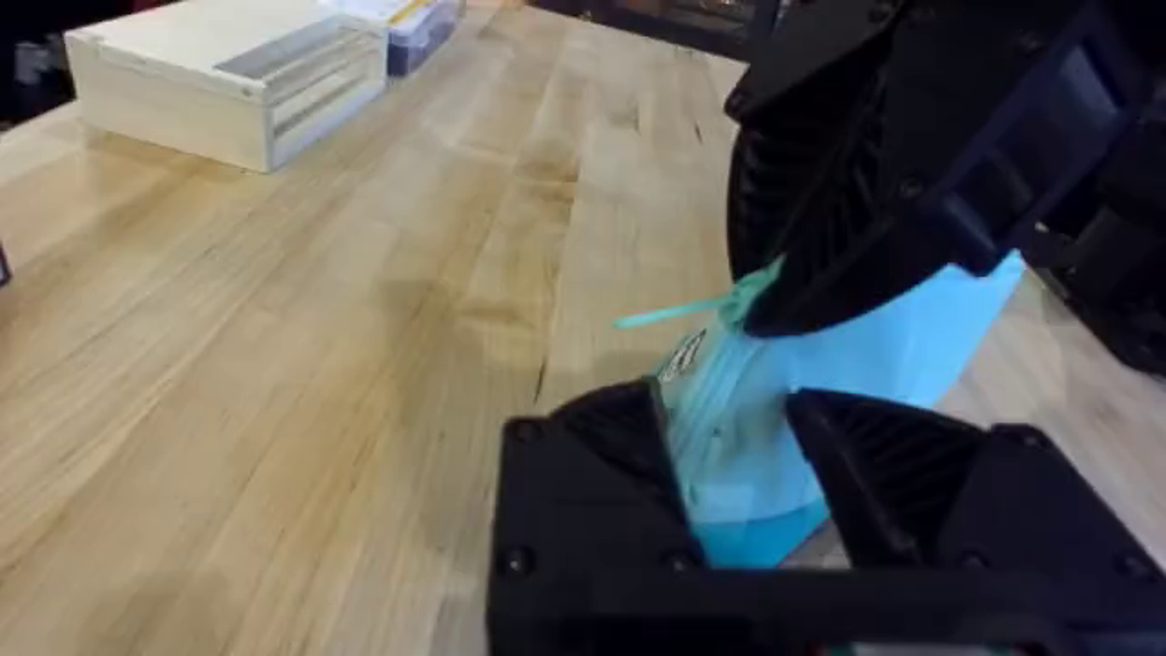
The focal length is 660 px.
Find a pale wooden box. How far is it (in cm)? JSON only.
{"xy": [221, 82], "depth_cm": 36.4}
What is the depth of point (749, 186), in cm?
20.6
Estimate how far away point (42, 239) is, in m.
0.305
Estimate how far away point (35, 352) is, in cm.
25.3
